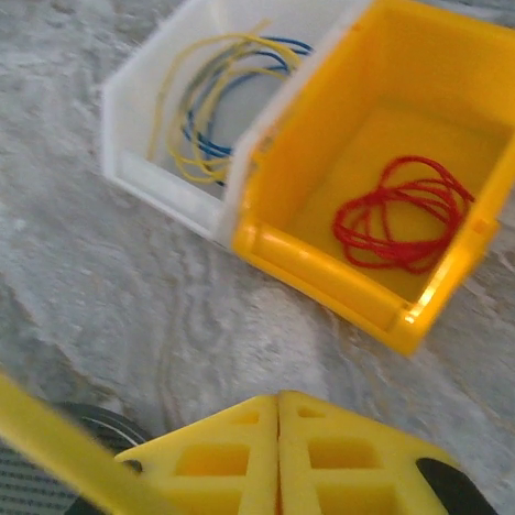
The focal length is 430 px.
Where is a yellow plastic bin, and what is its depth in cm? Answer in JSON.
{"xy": [462, 91], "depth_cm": 27.8}
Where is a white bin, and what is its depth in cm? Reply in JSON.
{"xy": [313, 14], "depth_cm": 30.1}
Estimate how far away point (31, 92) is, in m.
0.41
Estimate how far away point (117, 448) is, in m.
0.25
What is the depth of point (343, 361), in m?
0.25
